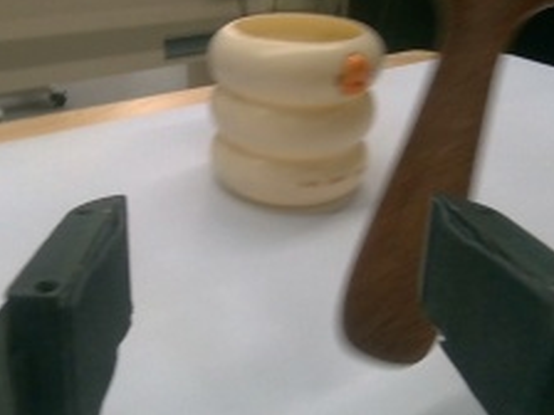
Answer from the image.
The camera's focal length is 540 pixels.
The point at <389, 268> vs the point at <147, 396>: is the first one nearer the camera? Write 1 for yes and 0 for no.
1

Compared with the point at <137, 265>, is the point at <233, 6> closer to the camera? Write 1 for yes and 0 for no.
0

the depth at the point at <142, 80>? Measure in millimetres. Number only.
1547

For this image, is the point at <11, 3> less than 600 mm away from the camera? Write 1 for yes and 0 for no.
0

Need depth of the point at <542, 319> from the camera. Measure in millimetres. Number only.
73

